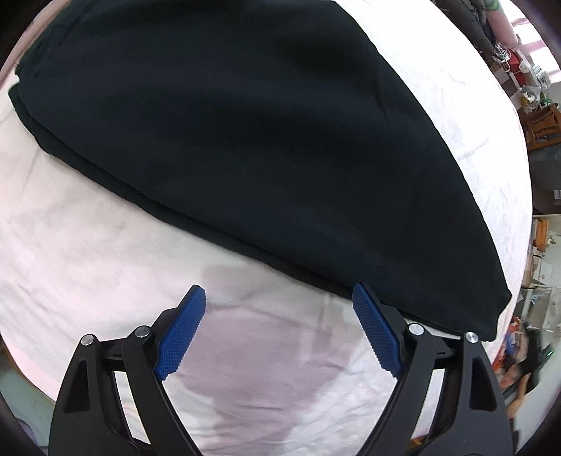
Distance of the point at (157, 310) from the lens? Answer in inches. Number only.
Answer: 5.4
Which of the point at (156, 156) and the point at (323, 128) is at the front, depth-wise?
Answer: point at (156, 156)
For this image, is the camera closer to the point at (276, 371) or not, when compared with the point at (216, 137)?
Answer: no
